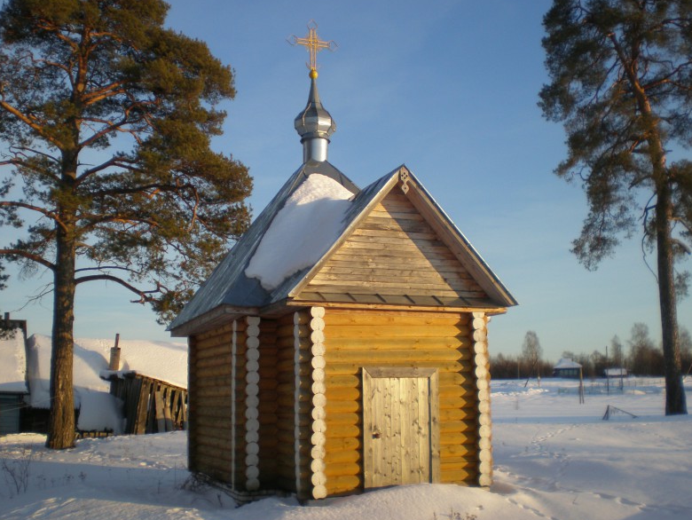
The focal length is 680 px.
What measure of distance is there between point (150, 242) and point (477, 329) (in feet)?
34.3

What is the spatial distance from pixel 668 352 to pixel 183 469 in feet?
43.9

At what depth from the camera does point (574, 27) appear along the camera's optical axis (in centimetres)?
2132

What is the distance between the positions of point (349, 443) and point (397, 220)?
11.6 ft

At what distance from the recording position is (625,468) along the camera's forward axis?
1154 centimetres

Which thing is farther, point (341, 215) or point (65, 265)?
point (65, 265)

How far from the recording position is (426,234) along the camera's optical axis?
36.3 ft

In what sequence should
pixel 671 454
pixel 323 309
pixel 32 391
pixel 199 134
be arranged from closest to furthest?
pixel 323 309
pixel 671 454
pixel 199 134
pixel 32 391

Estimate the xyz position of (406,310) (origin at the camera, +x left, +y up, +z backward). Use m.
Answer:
(-0.93, -0.77, -10.45)

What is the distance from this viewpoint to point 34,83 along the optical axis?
60.1 feet

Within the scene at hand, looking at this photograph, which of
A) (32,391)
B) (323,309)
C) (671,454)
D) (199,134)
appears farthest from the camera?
(32,391)

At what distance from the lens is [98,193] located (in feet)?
60.0

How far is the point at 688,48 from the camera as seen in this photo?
64.9 ft

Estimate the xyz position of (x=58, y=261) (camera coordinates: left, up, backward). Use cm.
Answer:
(773, -4, -1822)

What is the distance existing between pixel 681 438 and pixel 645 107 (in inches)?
409

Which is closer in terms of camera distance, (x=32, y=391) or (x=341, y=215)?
(x=341, y=215)

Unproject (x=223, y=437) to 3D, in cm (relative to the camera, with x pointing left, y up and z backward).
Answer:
(209, -303, -1157)

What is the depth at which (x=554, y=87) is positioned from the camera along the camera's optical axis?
71.6 ft

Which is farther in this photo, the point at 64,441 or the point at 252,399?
the point at 64,441

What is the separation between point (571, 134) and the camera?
21605 millimetres

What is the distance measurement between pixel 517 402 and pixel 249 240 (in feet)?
87.2

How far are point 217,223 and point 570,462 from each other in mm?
11278

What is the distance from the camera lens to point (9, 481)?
42.1ft
